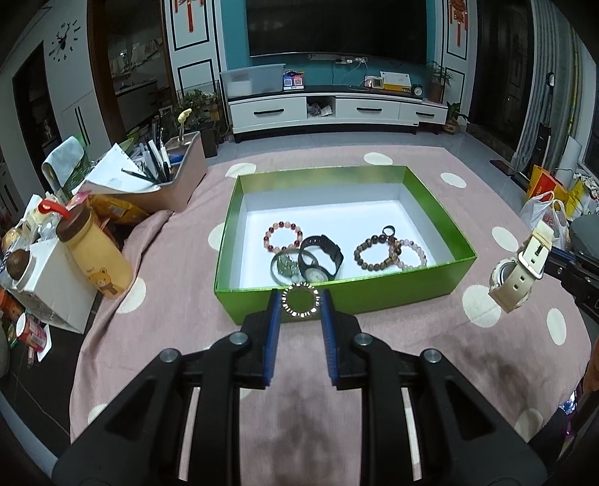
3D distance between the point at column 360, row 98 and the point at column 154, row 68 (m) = 3.28
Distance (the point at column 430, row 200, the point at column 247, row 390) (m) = 0.33
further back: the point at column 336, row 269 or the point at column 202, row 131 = point at column 202, row 131
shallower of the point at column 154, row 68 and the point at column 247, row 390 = point at column 247, row 390
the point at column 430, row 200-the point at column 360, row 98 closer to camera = point at column 430, row 200
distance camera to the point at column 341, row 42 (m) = 1.42
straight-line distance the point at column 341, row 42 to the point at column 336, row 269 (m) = 2.08
